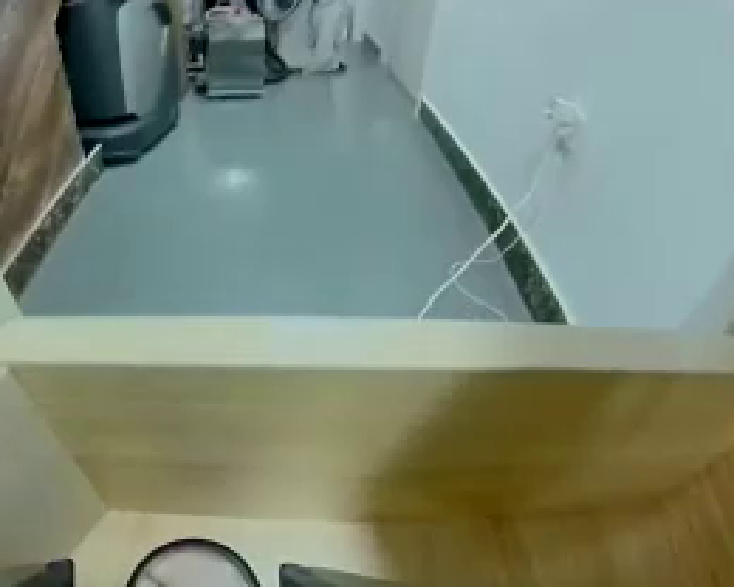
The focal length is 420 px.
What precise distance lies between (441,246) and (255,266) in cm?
56.4

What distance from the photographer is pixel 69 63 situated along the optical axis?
108.2cm

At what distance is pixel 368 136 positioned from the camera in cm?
190.2

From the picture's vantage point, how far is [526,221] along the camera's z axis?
1290mm

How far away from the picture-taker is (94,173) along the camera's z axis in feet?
3.986

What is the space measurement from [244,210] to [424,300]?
0.586 meters

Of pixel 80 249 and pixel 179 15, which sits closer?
pixel 80 249

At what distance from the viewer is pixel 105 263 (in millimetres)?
957

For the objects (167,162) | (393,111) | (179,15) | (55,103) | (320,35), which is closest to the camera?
(55,103)

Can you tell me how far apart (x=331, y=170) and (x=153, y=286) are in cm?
85.1

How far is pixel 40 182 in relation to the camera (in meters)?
0.884

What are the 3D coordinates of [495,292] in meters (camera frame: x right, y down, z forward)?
(0.346, -0.007, 1.238)

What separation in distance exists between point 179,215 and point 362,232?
0.541m

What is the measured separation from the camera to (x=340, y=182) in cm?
152.3

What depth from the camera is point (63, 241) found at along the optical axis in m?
0.979

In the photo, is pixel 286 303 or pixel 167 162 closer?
pixel 286 303

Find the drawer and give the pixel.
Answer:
[407, 441]

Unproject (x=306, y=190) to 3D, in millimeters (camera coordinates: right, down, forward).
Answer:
(-186, -340, 1430)
